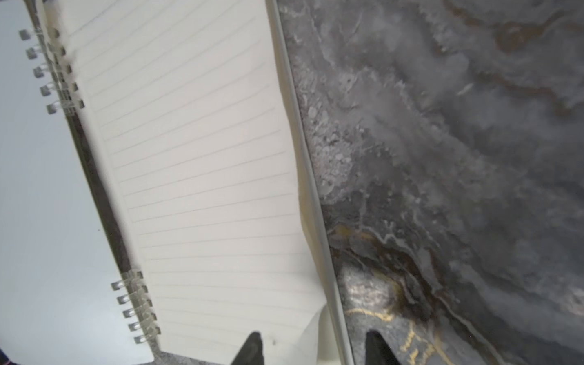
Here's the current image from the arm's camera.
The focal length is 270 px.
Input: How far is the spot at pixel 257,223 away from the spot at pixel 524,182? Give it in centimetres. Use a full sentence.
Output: Measured in 3D, the distance from the spot at pixel 257,223 to the spot at pixel 524,182 is 10.1 centimeters.
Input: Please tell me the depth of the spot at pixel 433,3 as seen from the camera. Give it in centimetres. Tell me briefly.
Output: The spot at pixel 433,3 sits 8.0 centimeters from the camera.
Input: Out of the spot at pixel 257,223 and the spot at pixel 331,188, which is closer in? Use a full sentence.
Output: In this photo, of the spot at pixel 257,223 and the spot at pixel 331,188, the one closer to the camera is the spot at pixel 331,188.
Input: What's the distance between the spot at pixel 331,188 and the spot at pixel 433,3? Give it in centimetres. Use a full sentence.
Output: As the crow flies, the spot at pixel 331,188 to the spot at pixel 433,3 is 6.4 centimeters.
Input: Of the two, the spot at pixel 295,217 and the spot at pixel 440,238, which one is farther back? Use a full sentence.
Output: Of the spot at pixel 295,217 and the spot at pixel 440,238, the one with the larger depth is the spot at pixel 295,217.
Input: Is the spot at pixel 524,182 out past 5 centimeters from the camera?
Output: yes
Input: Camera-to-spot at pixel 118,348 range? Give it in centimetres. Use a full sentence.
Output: The camera is separated from the spot at pixel 118,348 by 19.8 centimeters.
